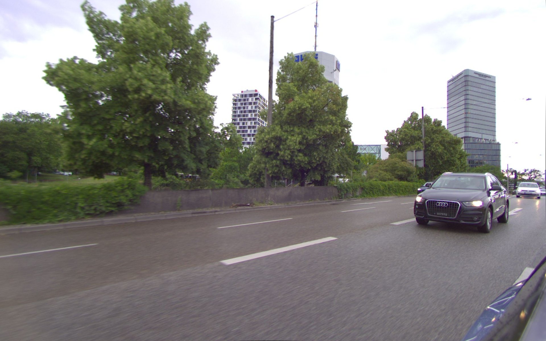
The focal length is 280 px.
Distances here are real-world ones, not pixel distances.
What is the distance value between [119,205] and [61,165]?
14.6 ft

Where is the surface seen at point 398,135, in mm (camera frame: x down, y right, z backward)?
(-4524, 18885, -41193)

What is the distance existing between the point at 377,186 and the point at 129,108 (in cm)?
1797

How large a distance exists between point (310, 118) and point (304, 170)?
3416 millimetres

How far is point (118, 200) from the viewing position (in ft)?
32.1

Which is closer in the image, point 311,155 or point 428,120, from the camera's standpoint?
point 311,155

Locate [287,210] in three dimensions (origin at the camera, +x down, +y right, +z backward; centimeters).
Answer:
(183, 81, -1233)

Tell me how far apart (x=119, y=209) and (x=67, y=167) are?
165 inches

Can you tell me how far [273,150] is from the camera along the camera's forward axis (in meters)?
16.4

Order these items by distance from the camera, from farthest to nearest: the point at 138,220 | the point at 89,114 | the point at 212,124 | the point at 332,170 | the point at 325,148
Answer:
the point at 332,170, the point at 325,148, the point at 212,124, the point at 89,114, the point at 138,220

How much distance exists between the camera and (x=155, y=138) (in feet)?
39.0

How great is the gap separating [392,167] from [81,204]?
27.5 metres

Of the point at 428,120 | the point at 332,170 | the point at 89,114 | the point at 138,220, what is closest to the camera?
the point at 138,220

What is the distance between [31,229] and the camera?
26.2 ft

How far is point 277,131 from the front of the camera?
53.1 ft

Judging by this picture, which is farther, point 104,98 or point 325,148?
point 325,148

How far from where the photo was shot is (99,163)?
1184 cm

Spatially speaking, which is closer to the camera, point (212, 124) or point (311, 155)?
point (212, 124)

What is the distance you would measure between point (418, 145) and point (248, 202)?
104 ft

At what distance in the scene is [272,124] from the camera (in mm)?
16800

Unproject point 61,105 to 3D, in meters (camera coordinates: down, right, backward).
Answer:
(-2.10, -7.40, -10.04)

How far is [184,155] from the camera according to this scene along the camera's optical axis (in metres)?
11.8

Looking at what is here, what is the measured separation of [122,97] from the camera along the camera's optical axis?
1067 centimetres
